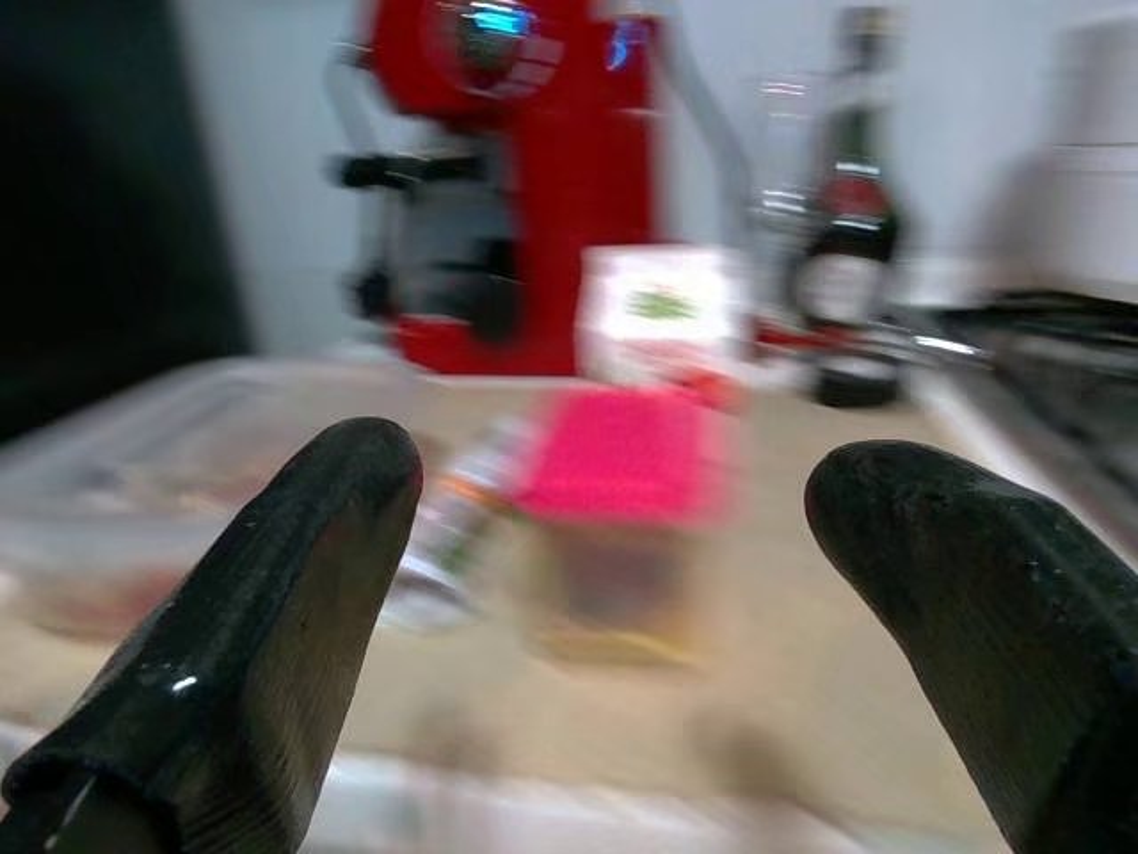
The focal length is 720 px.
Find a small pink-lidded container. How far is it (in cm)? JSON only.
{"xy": [614, 488], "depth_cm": 20.7}
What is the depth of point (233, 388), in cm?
36.4
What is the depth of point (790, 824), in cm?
18.0
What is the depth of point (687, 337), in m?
0.351
